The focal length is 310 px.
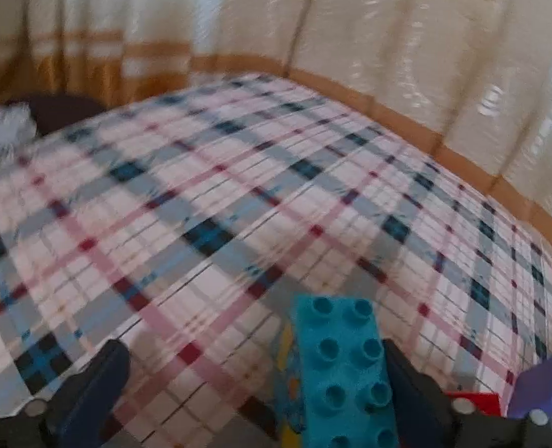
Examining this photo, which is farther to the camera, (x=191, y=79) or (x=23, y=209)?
(x=191, y=79)

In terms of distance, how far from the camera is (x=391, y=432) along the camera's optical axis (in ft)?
0.244

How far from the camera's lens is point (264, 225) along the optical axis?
183 mm

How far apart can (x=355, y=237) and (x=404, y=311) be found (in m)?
0.058

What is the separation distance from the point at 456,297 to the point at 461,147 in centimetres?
21.7

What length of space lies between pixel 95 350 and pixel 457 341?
195mm

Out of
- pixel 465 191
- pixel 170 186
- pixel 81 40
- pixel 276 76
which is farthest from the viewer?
pixel 81 40

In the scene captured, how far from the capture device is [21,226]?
13.7 centimetres

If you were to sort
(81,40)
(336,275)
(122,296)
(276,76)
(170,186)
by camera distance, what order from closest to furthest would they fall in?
(122,296), (336,275), (170,186), (276,76), (81,40)

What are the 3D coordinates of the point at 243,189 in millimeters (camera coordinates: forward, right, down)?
(204, -22, -23)

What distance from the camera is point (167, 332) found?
0.395 feet

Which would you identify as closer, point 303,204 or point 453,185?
point 303,204

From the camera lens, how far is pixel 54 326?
10.5 cm

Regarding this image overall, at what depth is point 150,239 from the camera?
0.155m

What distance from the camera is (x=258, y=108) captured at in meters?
0.310

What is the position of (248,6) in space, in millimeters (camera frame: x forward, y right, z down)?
(343, -29, -299)

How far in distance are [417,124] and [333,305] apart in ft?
1.056

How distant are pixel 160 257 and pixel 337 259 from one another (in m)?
0.099

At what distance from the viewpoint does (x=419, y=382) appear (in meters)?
0.078

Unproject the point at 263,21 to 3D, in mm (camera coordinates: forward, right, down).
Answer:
(358, -10, -280)

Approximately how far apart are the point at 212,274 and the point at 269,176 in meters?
0.098

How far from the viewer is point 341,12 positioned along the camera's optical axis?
310 millimetres

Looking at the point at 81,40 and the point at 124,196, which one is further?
the point at 81,40
